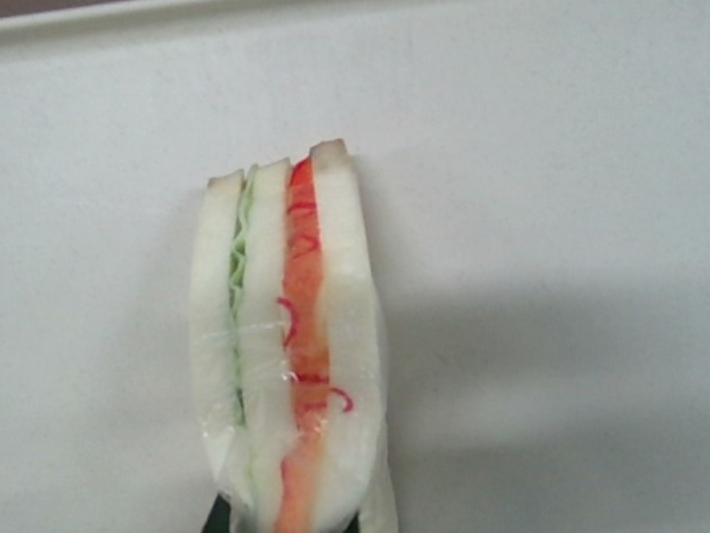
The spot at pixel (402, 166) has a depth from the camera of 21.1 centimetres.
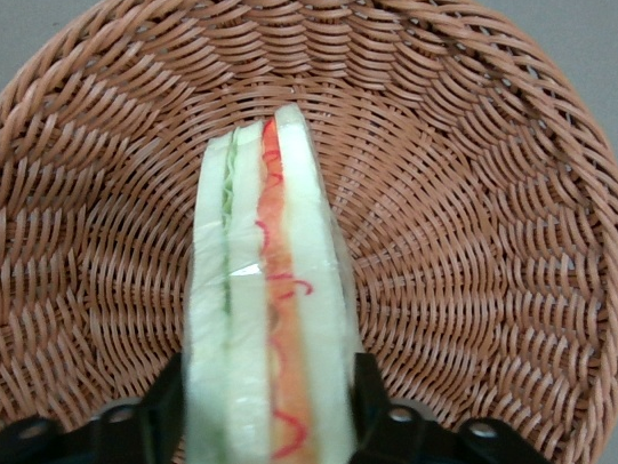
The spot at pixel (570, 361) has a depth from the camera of 19.6 centimetres.
